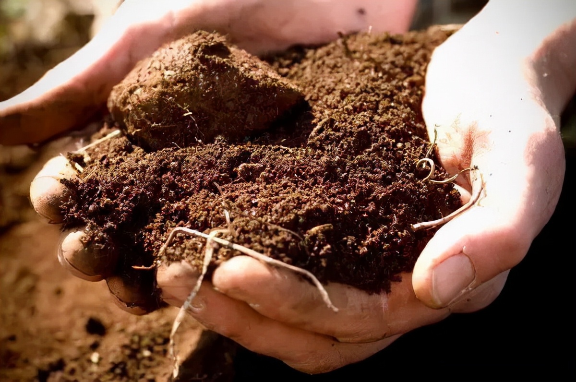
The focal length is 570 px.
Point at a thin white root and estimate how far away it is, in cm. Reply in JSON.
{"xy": [256, 256], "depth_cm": 19.4}
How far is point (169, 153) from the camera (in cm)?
23.3
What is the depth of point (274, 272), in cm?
19.4
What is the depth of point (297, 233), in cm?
20.2
